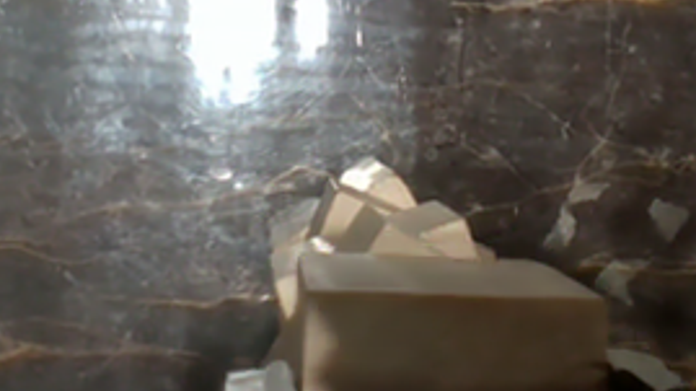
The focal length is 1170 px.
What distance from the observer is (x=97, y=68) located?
429mm

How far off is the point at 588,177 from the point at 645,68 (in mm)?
45

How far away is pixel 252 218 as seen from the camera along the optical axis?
1.436 feet

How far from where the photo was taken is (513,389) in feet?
0.612

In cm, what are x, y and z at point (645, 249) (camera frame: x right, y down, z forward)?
(10.9, 2.0, 45.0)

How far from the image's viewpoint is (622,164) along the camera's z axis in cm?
44.7

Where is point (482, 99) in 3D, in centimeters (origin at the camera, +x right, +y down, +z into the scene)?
(5.0, -3.6, 44.1)

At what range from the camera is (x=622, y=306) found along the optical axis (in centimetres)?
45.1

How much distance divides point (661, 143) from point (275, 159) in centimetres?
14.2

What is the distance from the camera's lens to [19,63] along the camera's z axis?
42.6cm

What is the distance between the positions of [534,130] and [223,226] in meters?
0.121

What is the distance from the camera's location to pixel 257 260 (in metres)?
0.439

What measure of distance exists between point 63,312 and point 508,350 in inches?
11.08

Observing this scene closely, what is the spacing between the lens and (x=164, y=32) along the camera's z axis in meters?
0.429

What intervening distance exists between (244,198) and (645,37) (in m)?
0.160

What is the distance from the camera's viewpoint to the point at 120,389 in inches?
17.27

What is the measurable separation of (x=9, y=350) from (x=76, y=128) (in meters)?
0.087

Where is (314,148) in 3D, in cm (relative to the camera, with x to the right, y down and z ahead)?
(-1.2, -1.7, 43.7)
